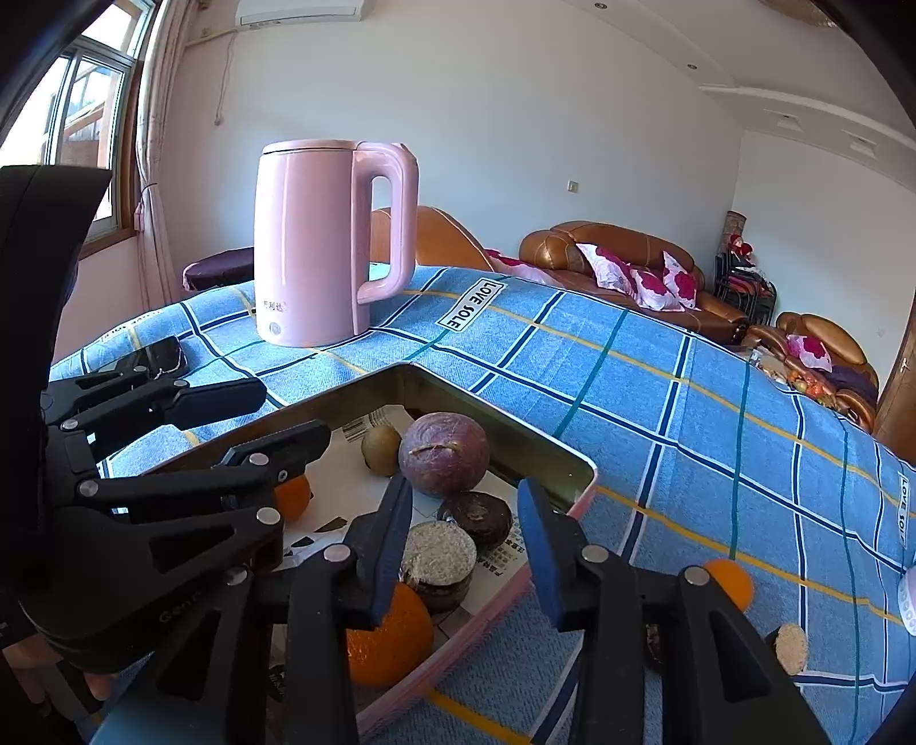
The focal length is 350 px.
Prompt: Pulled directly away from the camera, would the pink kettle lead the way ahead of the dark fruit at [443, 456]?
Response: Yes

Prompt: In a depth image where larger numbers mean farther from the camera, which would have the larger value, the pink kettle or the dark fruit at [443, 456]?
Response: The pink kettle

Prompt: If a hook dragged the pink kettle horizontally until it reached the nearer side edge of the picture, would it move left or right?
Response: Left

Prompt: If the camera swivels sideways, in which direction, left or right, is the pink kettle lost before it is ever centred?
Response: Right

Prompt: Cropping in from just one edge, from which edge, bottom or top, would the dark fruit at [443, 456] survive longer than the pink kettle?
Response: Top

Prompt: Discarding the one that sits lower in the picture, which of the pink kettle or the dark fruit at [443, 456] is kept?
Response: The pink kettle

